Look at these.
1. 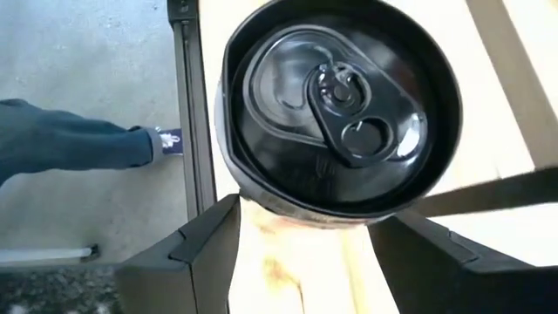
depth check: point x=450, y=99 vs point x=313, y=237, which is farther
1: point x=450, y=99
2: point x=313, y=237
2
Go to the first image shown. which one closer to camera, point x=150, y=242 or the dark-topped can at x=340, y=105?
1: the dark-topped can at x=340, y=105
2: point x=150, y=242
1
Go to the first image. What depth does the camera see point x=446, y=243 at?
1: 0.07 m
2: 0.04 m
1
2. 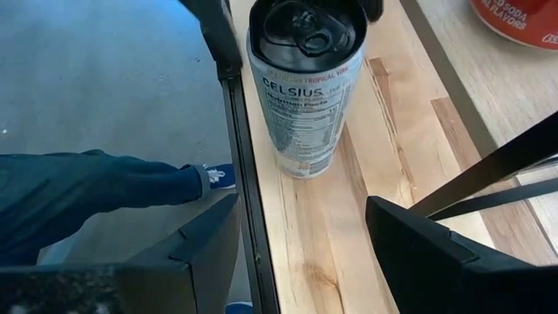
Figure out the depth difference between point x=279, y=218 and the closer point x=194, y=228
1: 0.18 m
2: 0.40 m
1
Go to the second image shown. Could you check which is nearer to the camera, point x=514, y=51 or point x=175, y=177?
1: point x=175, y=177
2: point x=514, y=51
2
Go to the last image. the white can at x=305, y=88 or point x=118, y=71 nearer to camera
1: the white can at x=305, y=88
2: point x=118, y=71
1
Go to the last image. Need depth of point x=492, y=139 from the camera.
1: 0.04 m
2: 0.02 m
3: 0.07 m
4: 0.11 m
4
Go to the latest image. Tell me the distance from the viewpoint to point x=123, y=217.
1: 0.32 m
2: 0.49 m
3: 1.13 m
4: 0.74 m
3
